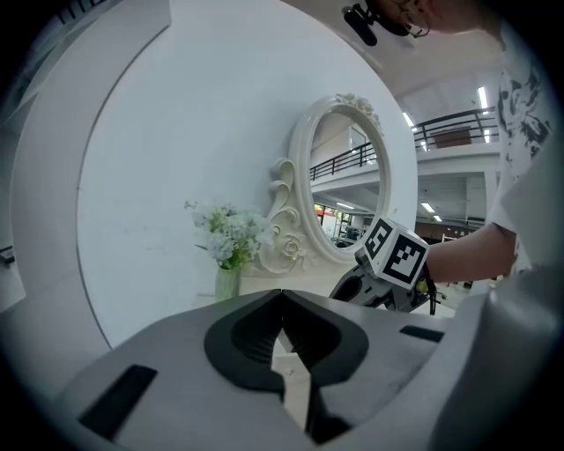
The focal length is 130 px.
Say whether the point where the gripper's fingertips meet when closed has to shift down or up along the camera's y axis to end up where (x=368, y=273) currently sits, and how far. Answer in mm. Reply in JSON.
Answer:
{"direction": "down", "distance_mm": 23}

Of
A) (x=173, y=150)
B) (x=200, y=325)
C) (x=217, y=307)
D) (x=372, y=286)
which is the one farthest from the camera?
(x=173, y=150)

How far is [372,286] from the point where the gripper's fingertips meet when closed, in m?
0.148

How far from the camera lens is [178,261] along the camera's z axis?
309 mm

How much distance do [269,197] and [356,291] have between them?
12.26 inches

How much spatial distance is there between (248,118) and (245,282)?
1.505 ft

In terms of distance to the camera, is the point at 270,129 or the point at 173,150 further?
the point at 270,129

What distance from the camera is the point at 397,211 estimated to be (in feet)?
1.861

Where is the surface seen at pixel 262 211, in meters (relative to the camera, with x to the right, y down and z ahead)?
(-0.056, -0.041, 0.374)

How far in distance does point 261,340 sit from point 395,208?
0.742 m

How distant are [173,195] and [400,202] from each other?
0.978 metres

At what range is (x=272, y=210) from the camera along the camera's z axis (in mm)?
353

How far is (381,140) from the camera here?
0.461 metres

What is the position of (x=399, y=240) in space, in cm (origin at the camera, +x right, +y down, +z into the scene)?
(14.3, 1.7, 13.0)

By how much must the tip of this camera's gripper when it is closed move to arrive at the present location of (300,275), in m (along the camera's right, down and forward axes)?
(0.049, 0.098, 0.285)

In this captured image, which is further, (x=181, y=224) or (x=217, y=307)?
(x=181, y=224)

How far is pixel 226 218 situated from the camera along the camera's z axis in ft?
0.681

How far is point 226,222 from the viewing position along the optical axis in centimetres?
20.4

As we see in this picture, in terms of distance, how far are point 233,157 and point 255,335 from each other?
0.381 meters

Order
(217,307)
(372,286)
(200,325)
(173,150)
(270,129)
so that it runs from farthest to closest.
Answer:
(270,129) > (173,150) > (372,286) > (217,307) > (200,325)

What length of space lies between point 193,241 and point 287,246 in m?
0.257

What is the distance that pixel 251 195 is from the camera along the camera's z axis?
0.360m

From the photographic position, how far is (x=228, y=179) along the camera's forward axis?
0.332 m

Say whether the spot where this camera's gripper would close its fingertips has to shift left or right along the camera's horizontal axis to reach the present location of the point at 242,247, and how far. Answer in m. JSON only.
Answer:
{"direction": "left", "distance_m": 0.076}

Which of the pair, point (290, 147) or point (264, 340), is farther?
point (290, 147)

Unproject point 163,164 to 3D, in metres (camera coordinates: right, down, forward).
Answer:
(-0.307, -0.162, 0.259)

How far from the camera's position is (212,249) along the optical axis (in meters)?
0.180
